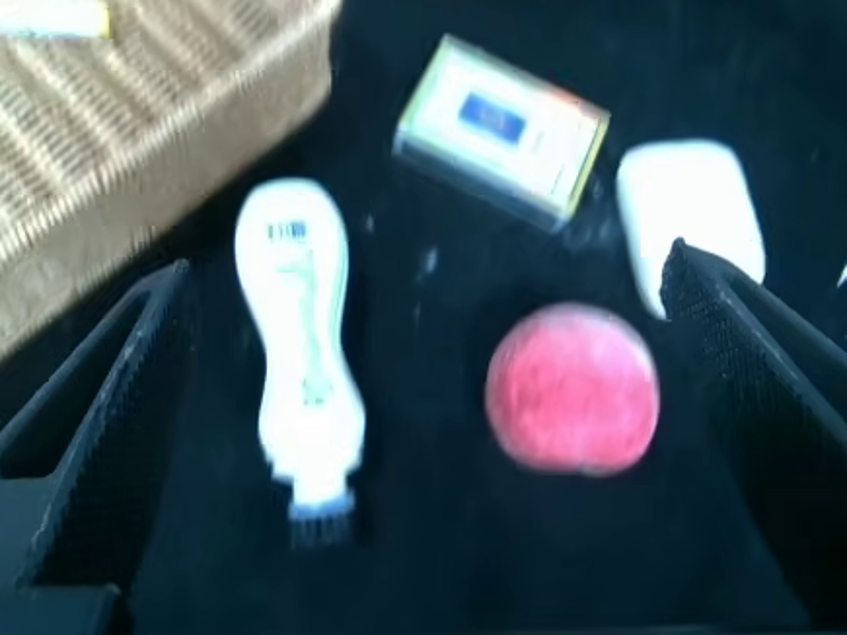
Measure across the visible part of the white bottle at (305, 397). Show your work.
Actual size ≈ 15.0 cm
Edge pixels: (284, 179), (320, 541)
Apparent size = √((320 − 284)² + (541 − 179)²) = 364 px
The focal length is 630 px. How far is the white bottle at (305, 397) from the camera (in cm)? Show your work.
Distance = focal length × actual size ÷ apparent size = 630 × 15.0 ÷ 364 = 26.0 cm
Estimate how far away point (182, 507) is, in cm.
26.2
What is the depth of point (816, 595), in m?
0.081
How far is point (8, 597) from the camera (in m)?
0.061
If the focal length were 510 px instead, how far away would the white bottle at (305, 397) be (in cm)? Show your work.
Distance = focal length × actual size ÷ apparent size = 510 × 15.0 ÷ 364 = 21.0 cm
